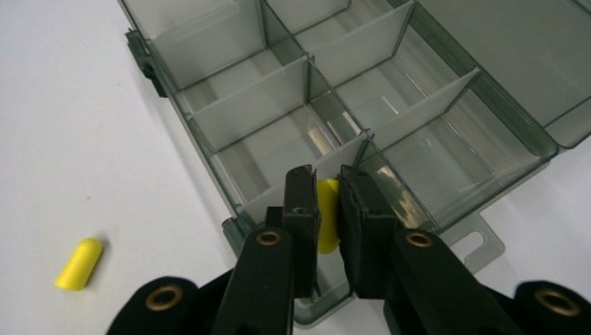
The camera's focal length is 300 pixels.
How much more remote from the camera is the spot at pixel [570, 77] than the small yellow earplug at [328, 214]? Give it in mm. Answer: ~89 millimetres.
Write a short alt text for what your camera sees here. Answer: A black gripper holds a small yellow plug over an open, see-through box with compartments on a white surface.
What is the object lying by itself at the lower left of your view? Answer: It is a small yellow plug that looks like a foam earplug.
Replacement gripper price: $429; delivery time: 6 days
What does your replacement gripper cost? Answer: The replacement gripper costs $429.
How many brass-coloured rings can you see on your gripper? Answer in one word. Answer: Four
